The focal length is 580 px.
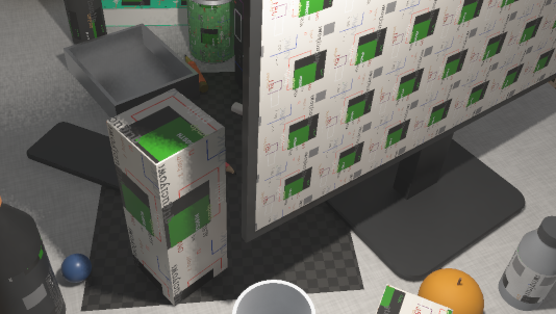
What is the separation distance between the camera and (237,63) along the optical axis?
0.843m

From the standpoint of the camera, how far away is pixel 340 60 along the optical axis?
44.1 cm

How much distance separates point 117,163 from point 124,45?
434 mm

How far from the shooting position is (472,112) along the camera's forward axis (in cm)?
64.2

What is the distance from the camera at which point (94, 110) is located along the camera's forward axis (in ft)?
2.665

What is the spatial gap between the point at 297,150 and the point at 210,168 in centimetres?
8.3

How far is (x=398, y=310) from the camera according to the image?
528mm

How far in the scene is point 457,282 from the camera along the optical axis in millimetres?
559

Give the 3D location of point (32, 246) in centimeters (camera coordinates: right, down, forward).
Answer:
(-20.5, 7.5, 49.8)

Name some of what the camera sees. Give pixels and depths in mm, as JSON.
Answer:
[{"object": "monitor", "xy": [412, 45], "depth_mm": 487}, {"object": "tray", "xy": [129, 69], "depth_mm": 879}, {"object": "bottle", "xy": [536, 264], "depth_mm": 562}]

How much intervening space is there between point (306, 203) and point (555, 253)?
249mm

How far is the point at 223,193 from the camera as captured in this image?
1.799 feet

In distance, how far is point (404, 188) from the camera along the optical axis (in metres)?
0.699

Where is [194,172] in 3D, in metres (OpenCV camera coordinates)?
(-0.071, 0.013, 0.497)
